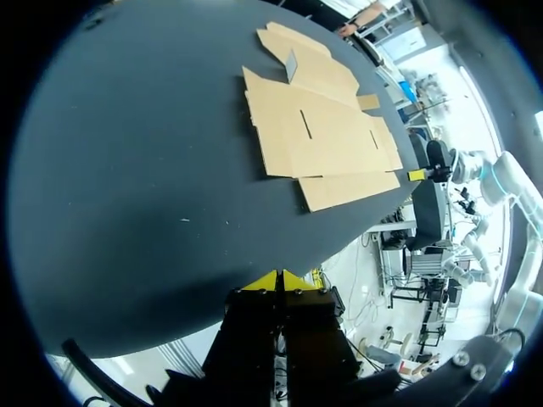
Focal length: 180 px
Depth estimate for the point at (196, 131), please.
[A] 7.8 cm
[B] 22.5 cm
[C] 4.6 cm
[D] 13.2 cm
[D] 13.2 cm
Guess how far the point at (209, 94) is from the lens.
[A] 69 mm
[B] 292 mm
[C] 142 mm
[C] 142 mm
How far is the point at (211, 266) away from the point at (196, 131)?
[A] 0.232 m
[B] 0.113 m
[B] 0.113 m
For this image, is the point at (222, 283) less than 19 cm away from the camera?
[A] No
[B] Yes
[B] Yes
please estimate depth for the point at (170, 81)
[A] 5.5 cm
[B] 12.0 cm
[B] 12.0 cm
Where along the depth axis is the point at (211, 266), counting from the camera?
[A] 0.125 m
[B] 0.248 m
[A] 0.125 m
